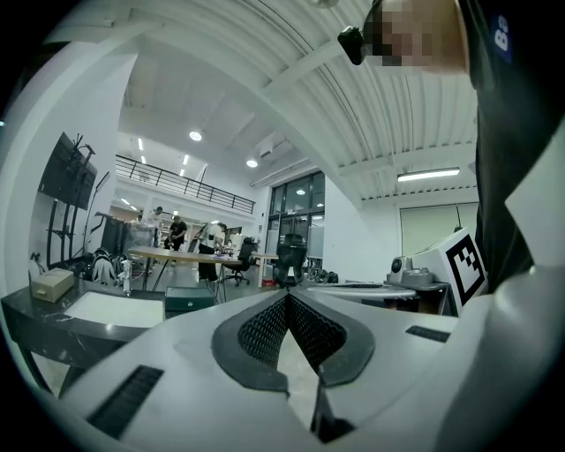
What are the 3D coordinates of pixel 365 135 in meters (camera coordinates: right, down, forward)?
(1.168, -1.279, 1.498)

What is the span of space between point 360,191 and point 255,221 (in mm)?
5356

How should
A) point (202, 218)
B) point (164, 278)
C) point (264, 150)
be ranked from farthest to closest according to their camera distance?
1. point (202, 218)
2. point (264, 150)
3. point (164, 278)

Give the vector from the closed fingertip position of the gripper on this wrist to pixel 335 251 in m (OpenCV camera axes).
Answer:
(1.624, 0.771, 3.918)

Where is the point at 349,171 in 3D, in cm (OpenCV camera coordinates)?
(120.7, -99.2, 221.2)

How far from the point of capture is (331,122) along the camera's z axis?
144.5 cm

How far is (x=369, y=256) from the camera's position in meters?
3.333

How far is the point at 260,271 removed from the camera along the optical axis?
282.7 cm

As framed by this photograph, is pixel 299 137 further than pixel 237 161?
No

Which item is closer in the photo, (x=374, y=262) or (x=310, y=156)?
(x=310, y=156)

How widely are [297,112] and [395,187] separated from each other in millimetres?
2904

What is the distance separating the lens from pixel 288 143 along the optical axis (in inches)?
189.84

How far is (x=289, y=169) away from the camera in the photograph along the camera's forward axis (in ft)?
19.412

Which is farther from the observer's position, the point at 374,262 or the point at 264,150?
the point at 264,150

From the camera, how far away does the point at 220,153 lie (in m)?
5.921

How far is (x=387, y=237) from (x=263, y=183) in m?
6.118

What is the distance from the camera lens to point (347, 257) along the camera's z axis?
3.739m

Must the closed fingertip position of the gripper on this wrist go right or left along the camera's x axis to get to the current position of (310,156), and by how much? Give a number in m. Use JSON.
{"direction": "right", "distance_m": 0.398}

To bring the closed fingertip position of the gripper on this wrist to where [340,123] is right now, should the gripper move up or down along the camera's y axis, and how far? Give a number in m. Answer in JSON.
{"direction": "up", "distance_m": 1.395}

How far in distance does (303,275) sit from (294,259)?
37.7cm

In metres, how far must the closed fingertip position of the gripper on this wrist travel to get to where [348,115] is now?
1.986

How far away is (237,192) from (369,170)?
21.309 feet

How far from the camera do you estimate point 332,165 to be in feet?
6.876

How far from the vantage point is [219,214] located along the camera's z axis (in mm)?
5864

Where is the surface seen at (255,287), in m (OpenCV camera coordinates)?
(-0.624, 1.382, 2.760)

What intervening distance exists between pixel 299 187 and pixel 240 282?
4805mm

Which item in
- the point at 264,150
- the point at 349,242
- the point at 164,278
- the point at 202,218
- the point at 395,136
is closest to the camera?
the point at 395,136
